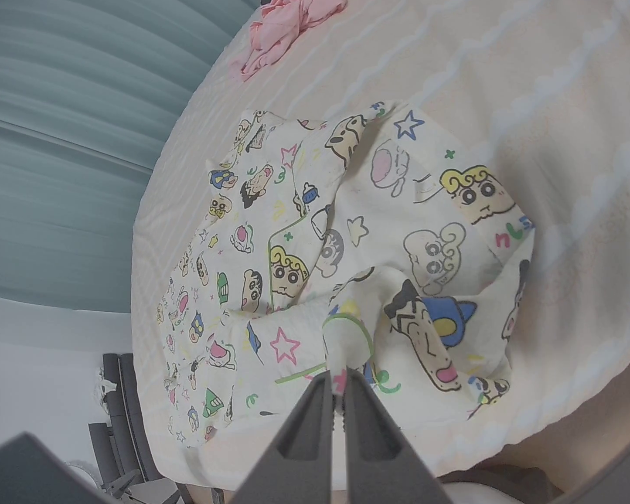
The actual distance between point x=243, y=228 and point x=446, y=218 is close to 23.0 centimetres.
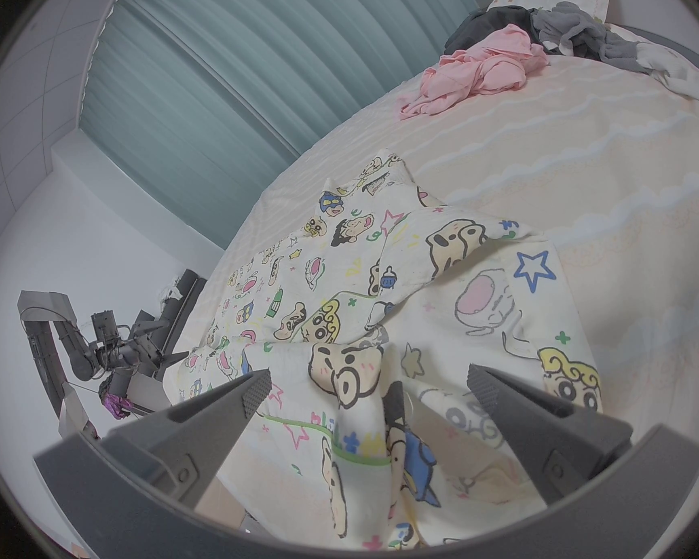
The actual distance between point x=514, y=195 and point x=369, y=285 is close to 14.5 centimetres.
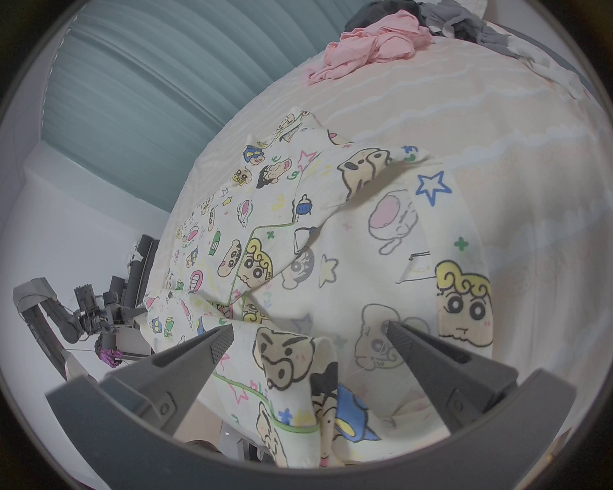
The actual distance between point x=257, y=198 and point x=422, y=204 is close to 19.0 centimetres.
